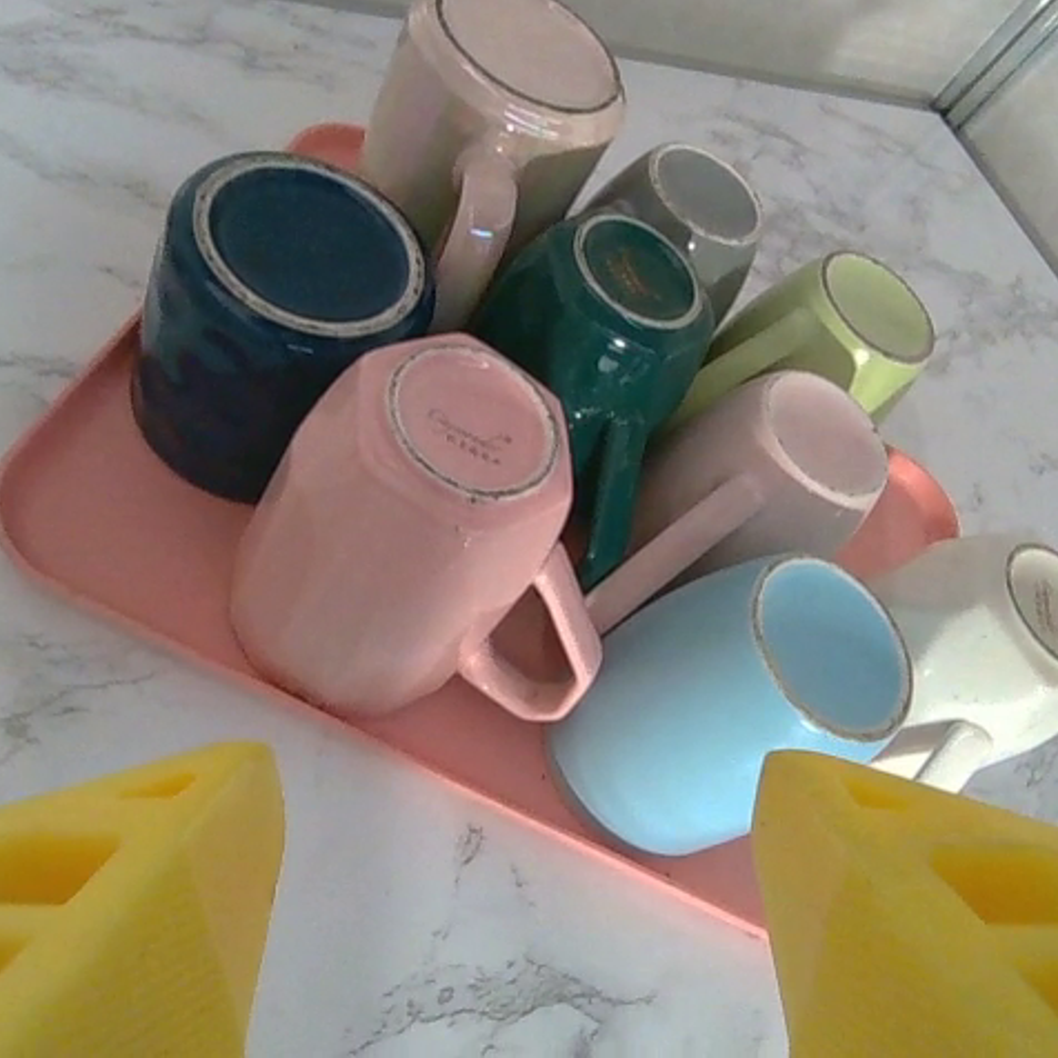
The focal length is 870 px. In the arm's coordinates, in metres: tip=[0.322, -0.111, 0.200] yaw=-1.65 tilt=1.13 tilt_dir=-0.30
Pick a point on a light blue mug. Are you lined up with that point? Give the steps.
Light blue mug: pixel (716, 712)
Spot straight below the gripper: (246, 956)
Gap right in the picture: about 0.105 m
Gap up in the picture: about 0.059 m
Picture right, in the arm's axes = (cos(yaw), sin(yaw)) = (cos(-1.65), sin(-1.65)) = (-0.079, -0.997)
Picture up, in the arm's axes = (-sin(yaw), cos(yaw)) = (0.997, -0.079)
Move = gap right * picture right + gap up * picture up = 0.105 * (-0.079, -0.997) + 0.059 * (0.997, -0.079) = (0.051, -0.109) m
New position = tip + move = (0.322, -0.111) + (0.051, -0.109) = (0.373, -0.220) m
Length of the move = sqrt(0.051^2 + (-0.109)^2) = 0.120 m
Lined up (within 0.02 m)? 0.120 >= 0.02, so no
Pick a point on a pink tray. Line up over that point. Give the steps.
Pink tray: pixel (74, 527)
Spot straight below the gripper: (246, 956)
Gap right in the picture: about -0.075 m
Gap up in the picture: about 0.118 m
Picture right, in the arm's axes = (cos(yaw), sin(yaw)) = (cos(-1.65), sin(-1.65)) = (-0.079, -0.997)
Picture up, in the arm's axes = (-sin(yaw), cos(yaw)) = (0.997, -0.079)
Move = gap right * picture right + gap up * picture up = -0.075 * (-0.079, -0.997) + 0.118 * (0.997, -0.079) = (0.124, 0.065) m
New position = tip + move = (0.322, -0.111) + (0.124, 0.065) = (0.446, -0.046) m
Length of the move = sqrt(0.124^2 + 0.065^2) = 0.140 m
Lined up before the move (within 0.02 m)? 0.140 >= 0.02, so no
